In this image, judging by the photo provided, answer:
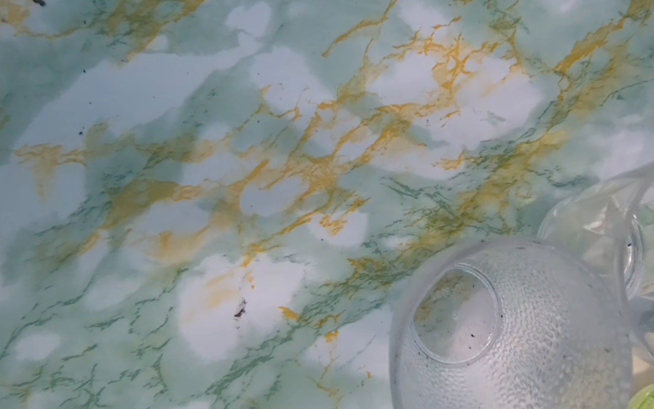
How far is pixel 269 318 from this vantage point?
191 millimetres

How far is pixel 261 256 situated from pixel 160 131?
6.9cm

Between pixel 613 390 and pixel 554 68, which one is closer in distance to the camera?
pixel 613 390

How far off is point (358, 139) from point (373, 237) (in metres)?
0.044

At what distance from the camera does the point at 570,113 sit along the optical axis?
0.184 metres

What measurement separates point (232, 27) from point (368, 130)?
77 millimetres

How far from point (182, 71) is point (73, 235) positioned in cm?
8.3

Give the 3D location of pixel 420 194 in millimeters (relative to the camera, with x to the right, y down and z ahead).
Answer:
(47, -5, 188)

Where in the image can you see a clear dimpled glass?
(536, 382)

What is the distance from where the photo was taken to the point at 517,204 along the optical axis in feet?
0.604

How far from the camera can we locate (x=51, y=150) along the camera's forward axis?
7.93 inches

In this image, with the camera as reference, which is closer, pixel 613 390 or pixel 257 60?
pixel 613 390

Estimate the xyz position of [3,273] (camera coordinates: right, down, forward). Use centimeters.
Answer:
(-13.5, 2.8, 20.0)

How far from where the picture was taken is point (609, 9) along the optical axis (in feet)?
0.607

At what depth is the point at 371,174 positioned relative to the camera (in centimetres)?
19.0

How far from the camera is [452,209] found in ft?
0.612

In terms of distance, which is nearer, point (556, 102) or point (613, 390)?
point (613, 390)

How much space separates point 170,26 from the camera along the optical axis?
0.657 feet
